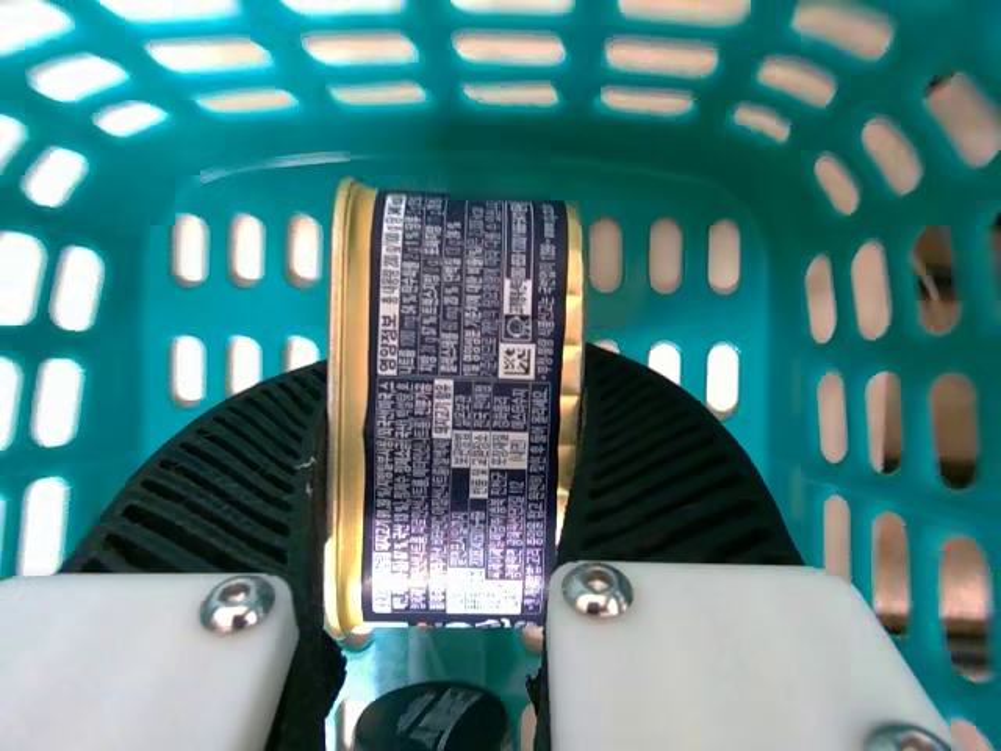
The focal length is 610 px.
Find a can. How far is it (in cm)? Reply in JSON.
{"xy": [457, 343], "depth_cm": 11.5}
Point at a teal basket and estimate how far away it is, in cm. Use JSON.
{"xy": [759, 157], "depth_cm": 17.1}
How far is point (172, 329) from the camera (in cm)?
18.2
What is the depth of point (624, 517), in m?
0.09
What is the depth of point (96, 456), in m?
0.17
